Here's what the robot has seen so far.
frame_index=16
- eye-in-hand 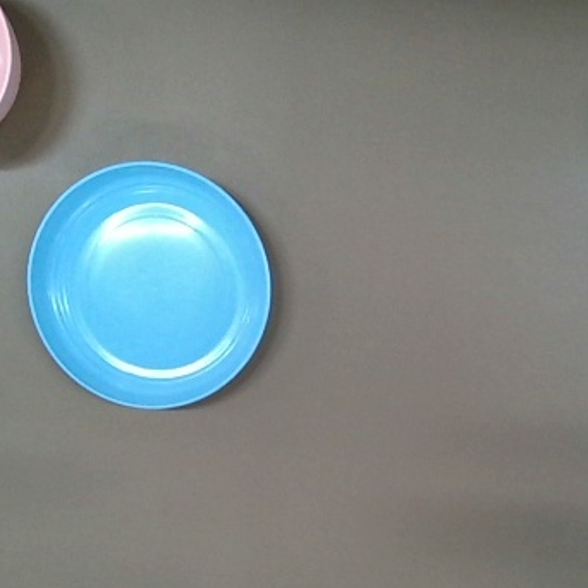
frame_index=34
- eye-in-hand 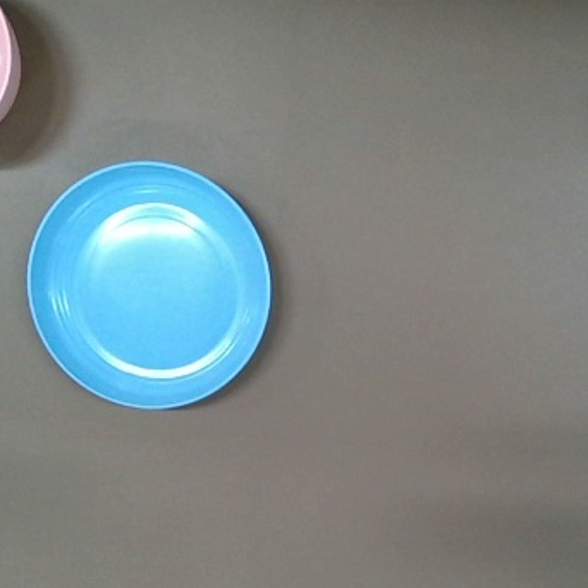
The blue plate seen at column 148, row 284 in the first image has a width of 7.8 inches.
